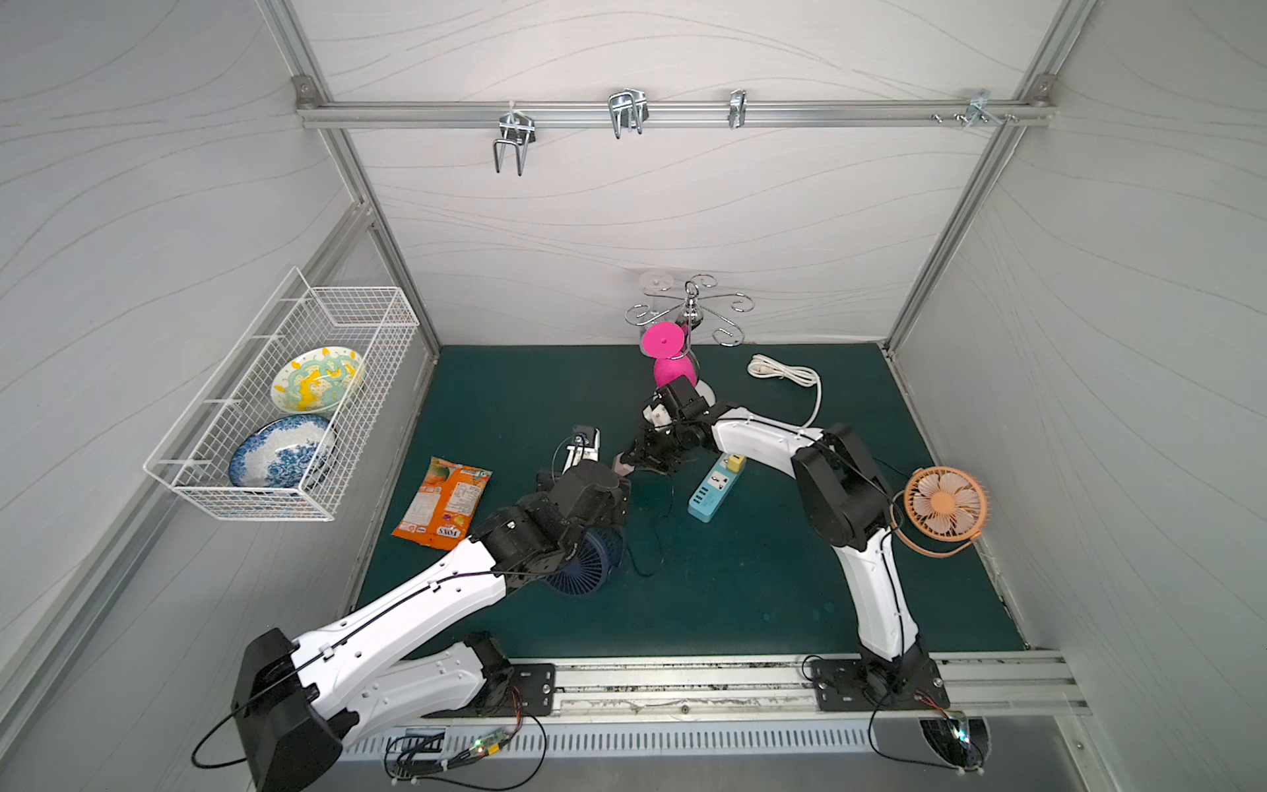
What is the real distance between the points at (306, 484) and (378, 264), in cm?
63.4
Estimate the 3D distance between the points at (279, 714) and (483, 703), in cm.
32.5
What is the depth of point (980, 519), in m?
0.829
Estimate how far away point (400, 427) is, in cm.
112.1
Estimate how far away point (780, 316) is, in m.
1.214
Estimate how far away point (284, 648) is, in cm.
41.5
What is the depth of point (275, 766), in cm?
38.0
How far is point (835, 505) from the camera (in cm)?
56.8
